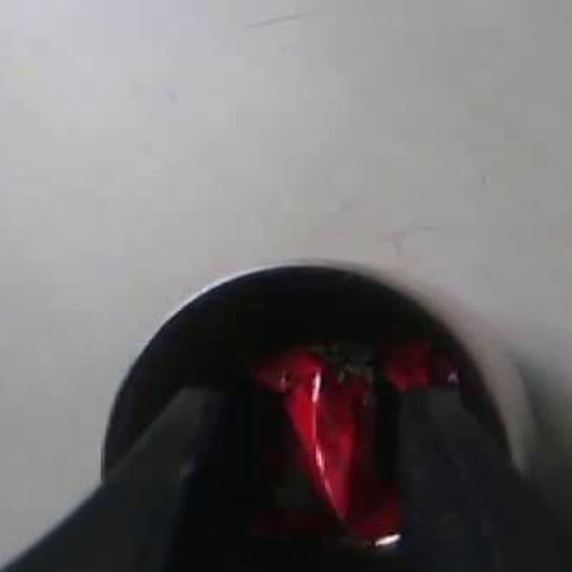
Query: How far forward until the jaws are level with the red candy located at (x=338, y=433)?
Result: The red candy located at (x=338, y=433) is 1.3 in ahead.
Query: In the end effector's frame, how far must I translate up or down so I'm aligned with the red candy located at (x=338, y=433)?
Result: In gripper coordinates, the vertical correction needed to align with the red candy located at (x=338, y=433) is 0.8 in down.
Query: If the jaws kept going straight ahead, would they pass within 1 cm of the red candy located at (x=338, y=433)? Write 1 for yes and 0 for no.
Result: 0
